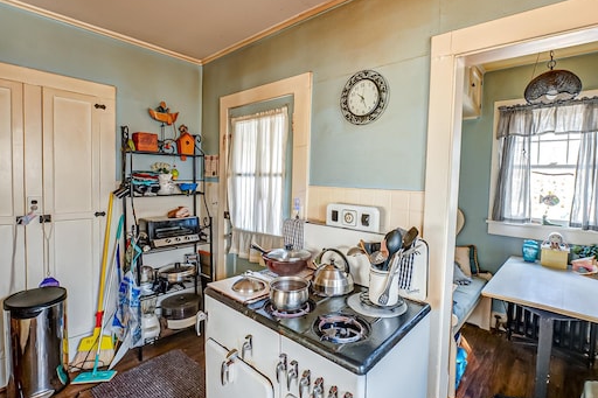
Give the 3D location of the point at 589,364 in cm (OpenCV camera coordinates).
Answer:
(237, 135, 231)

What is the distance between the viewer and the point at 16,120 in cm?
214

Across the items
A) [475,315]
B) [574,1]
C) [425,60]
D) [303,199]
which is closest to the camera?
[574,1]

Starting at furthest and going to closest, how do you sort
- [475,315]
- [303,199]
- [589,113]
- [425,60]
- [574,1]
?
[475,315], [589,113], [303,199], [425,60], [574,1]

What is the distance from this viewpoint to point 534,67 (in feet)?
9.01

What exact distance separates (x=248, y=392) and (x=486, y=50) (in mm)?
1872

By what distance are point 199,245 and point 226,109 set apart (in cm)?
136

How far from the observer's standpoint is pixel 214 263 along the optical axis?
3.00 m

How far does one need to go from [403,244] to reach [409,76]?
87cm

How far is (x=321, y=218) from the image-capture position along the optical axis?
1.96 metres

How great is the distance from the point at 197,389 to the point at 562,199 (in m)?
3.49

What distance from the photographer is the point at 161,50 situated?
271 centimetres

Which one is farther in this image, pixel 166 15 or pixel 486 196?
pixel 486 196

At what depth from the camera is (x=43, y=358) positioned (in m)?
2.07

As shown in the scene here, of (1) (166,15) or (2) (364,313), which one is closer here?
(2) (364,313)

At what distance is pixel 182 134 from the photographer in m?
2.84

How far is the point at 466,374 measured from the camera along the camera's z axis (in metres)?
2.25

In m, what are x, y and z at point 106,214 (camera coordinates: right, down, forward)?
(-1.55, 0.12, 2.54)

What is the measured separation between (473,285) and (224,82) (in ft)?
9.67

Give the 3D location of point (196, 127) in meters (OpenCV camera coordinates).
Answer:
(-1.00, -0.71, 3.03)

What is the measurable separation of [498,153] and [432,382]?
8.17 feet

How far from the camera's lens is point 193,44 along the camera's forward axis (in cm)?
259

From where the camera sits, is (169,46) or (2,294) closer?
(2,294)
